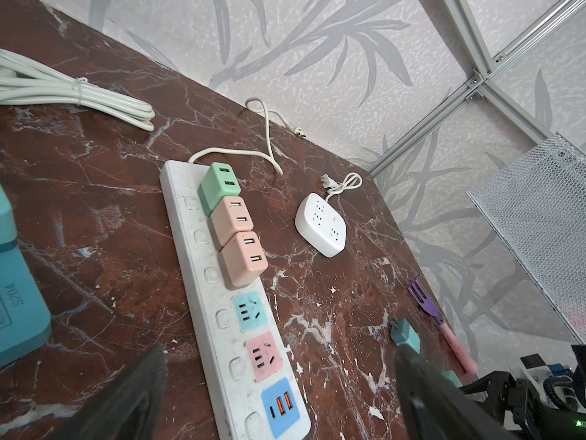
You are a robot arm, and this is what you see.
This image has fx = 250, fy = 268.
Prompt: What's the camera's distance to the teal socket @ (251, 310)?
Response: 10.2 inches.

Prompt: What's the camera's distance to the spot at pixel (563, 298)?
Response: 19.6 inches.

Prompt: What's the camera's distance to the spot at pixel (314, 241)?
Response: 16.8 inches.

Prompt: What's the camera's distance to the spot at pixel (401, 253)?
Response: 26.7 inches.

